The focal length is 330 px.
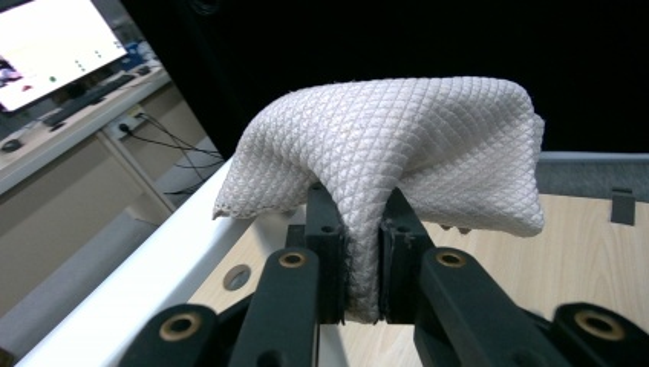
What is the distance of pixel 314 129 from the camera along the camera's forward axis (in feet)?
0.30

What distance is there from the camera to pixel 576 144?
1020 millimetres

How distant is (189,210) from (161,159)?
1742 mm

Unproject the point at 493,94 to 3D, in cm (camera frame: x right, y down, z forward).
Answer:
(5.3, -2.8, 10.4)

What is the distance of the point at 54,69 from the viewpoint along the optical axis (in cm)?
156.6

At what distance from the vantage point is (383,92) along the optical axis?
93 millimetres

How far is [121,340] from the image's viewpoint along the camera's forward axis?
0.10m

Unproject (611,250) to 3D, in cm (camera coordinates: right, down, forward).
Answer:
(32.1, 7.4, 36.7)

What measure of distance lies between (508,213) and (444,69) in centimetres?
102.0

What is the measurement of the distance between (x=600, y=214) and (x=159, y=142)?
172.0 centimetres

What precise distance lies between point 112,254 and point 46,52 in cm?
109.9

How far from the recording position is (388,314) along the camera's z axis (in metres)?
0.08

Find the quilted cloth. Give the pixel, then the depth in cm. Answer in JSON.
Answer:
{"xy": [398, 144], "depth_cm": 8.8}

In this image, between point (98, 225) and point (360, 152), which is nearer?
point (360, 152)

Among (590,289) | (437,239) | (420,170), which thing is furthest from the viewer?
(437,239)

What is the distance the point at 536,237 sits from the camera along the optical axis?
40.8cm

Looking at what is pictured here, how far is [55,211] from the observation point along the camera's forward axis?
1335mm
